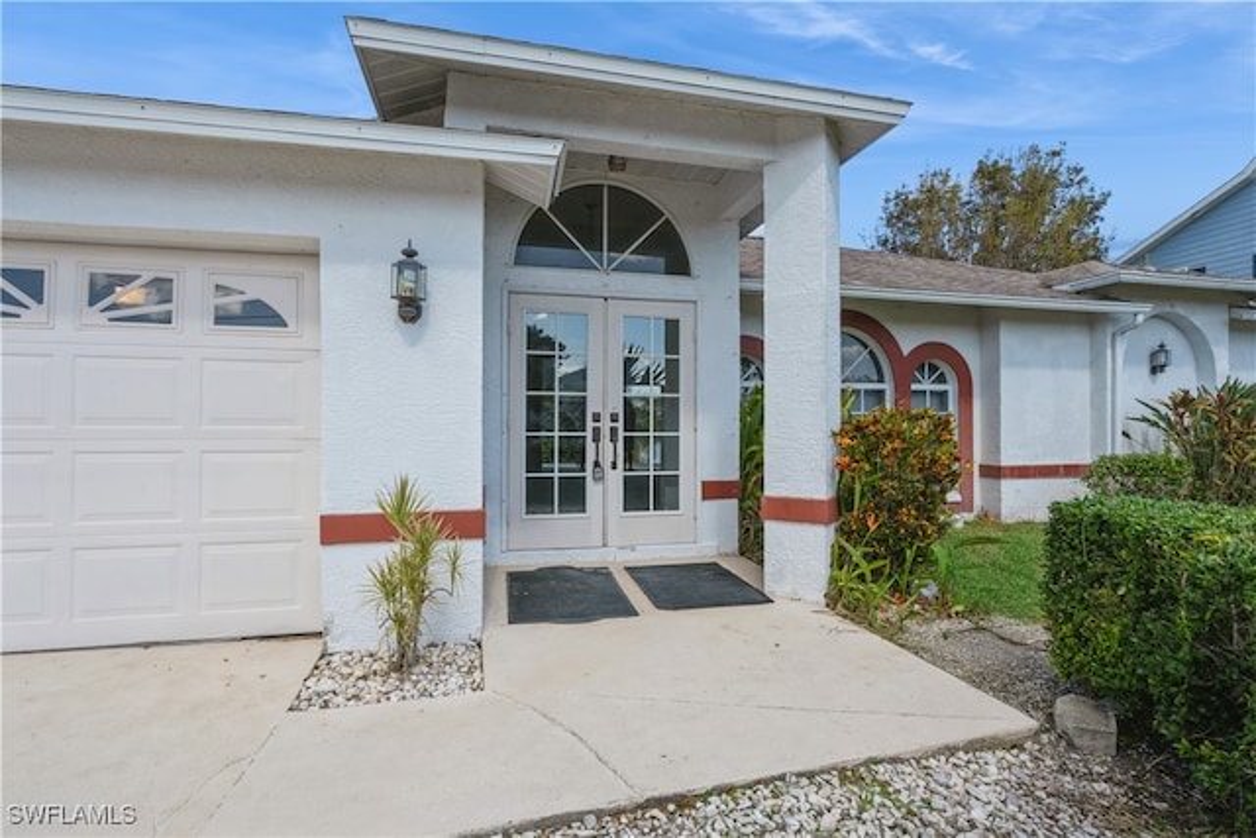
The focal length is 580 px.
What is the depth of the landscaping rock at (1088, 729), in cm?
266.4
